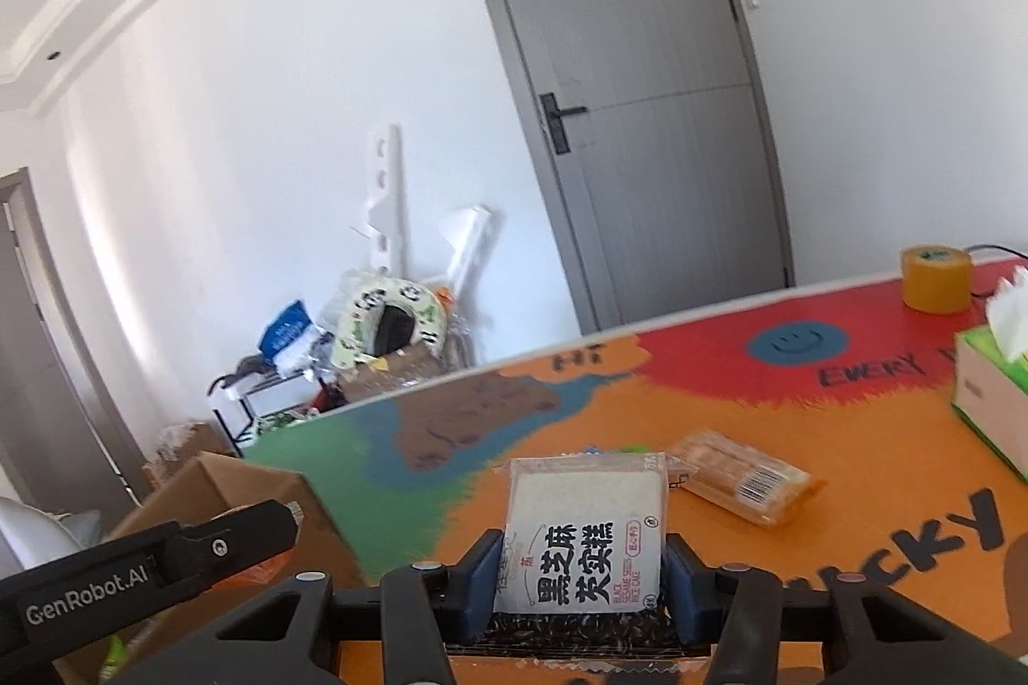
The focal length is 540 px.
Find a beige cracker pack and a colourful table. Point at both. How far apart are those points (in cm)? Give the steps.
Beige cracker pack: pixel (745, 483), depth ~ 27.9 cm
Colourful table: pixel (886, 444), depth ~ 30.3 cm
Offset across the image ~ 10.9 cm
Depth offset = 30.3 - 27.9 = 2.4 cm
Total distance = sqrt(offset across the image**2 + depth offset**2) = sqrt(10.9**2 + 2.4**2) = 11.2 cm
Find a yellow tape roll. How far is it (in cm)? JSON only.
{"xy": [933, 276], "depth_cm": 41.8}
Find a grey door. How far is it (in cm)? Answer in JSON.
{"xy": [658, 144], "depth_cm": 168.7}
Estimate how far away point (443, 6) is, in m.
1.403
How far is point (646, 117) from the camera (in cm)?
163.9
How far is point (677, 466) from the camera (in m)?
0.315
